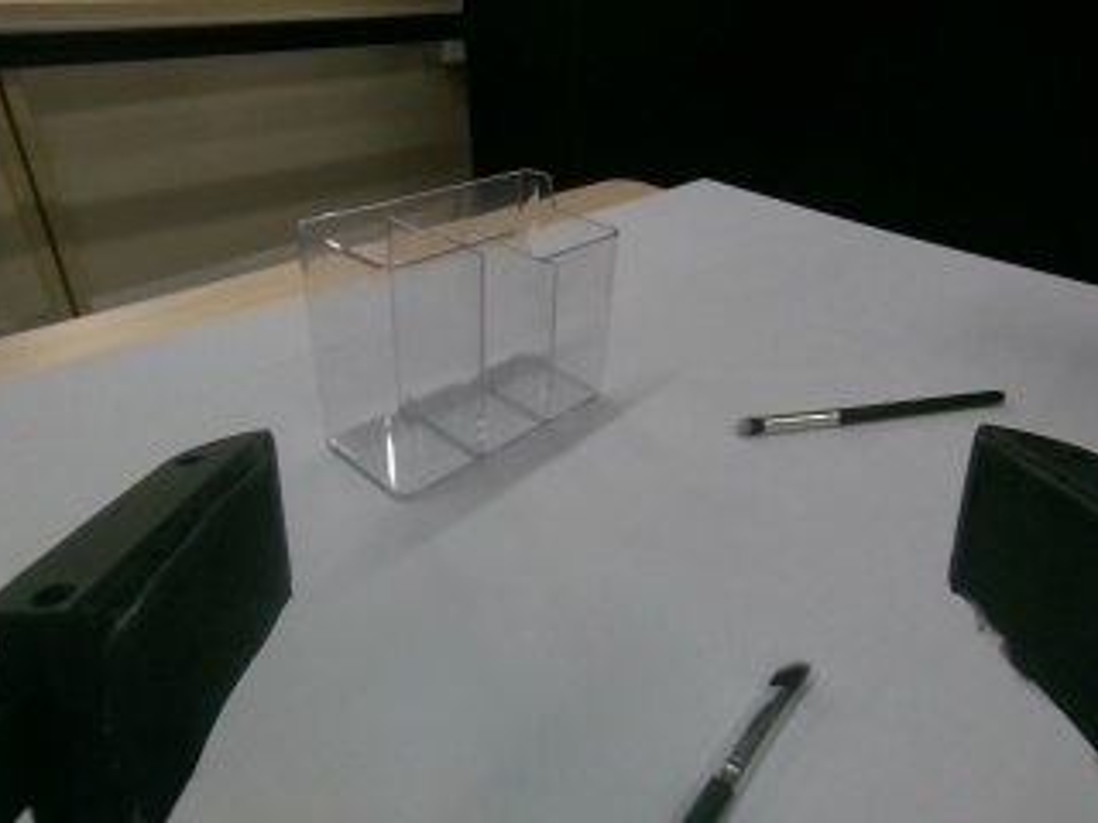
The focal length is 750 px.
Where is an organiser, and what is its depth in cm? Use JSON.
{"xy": [458, 272], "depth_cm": 26.7}
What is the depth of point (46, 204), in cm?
126.9
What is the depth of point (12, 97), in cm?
117.5
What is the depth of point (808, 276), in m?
0.522
